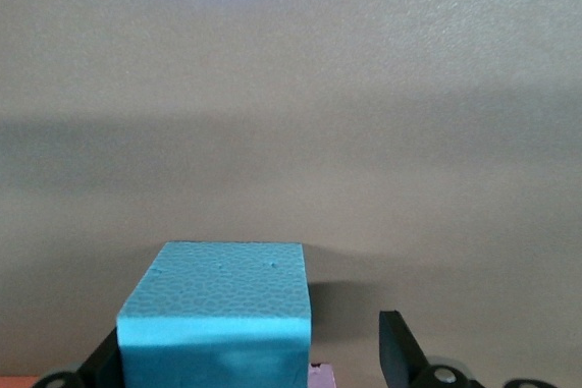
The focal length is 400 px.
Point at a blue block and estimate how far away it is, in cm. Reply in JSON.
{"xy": [214, 322], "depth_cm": 11.7}
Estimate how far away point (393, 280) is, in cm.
17.9
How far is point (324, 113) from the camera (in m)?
0.161
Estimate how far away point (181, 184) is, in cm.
16.7
